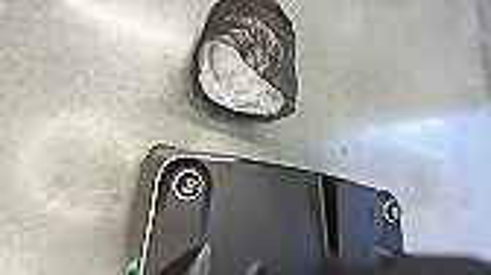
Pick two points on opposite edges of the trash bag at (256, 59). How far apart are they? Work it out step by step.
Real span ≈ 25.5 cm
Endpoints: (197, 59), (293, 59)
Span in pixels = 293 − 197 = 96 px
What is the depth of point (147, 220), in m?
0.46
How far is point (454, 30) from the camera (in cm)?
151.7
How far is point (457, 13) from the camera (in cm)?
154.7
